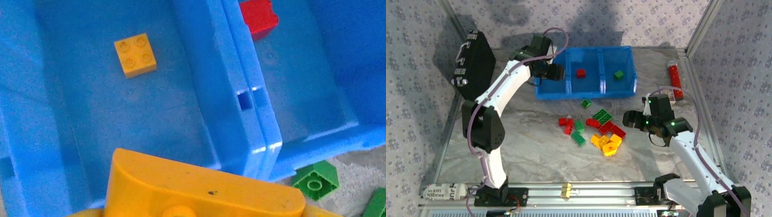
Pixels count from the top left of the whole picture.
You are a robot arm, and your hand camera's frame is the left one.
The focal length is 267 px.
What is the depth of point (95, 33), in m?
0.263
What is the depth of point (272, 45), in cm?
28.5
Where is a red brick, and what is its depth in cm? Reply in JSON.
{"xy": [258, 16], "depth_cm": 25.2}
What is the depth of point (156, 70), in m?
0.268
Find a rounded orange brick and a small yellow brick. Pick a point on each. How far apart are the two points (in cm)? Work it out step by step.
Rounded orange brick: at (203, 211), depth ≈ 7.5 cm
Small yellow brick: at (136, 55), depth ≈ 25.0 cm
Gap across the image ≈ 10.5 cm
Depth gap = 25.0 − 7.5 = 17.5 cm
Total distance = √(gap across the image² + depth gap²) = √(10.5² + 17.5²) = 20.4 cm
